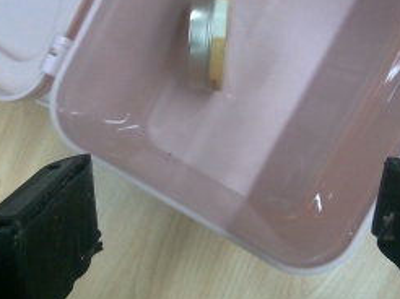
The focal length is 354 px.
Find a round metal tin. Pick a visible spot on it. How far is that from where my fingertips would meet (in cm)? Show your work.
Where the fingertips would meet: pixel (233, 187), depth ≈ 11.4 cm
Round metal tin: pixel (212, 38), depth ≈ 22.8 cm
Forward = object depth - fingertip depth = 22.8 - 11.4 = 11.4 cm
Right of the fingertips ≈ -0.4 cm
Down from the fingertips ≈ -8.9 cm
Distance = √(forward² + right² + down²) = √(11.4² + (-0.4)² + (-8.9)²) = 14.5 cm
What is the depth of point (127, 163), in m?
0.189
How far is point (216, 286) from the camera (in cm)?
28.9
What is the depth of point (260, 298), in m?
0.284
